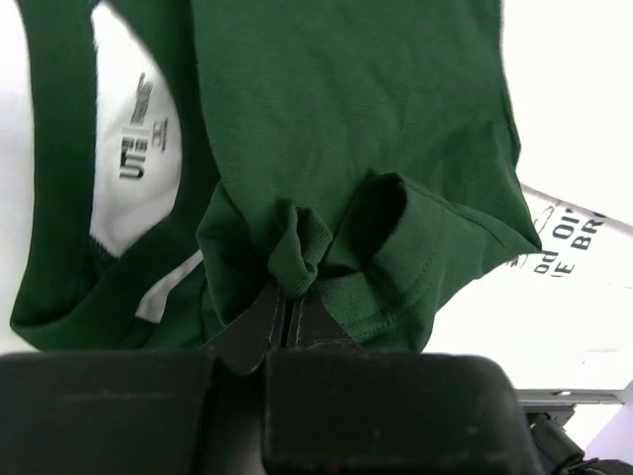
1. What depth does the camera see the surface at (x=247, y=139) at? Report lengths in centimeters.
16.4
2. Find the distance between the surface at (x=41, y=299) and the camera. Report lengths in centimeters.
18.5
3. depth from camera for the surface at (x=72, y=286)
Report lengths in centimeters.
19.0
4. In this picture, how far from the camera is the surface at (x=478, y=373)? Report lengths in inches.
1.3
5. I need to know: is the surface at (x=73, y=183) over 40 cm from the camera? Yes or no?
no
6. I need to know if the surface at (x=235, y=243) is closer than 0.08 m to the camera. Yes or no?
no
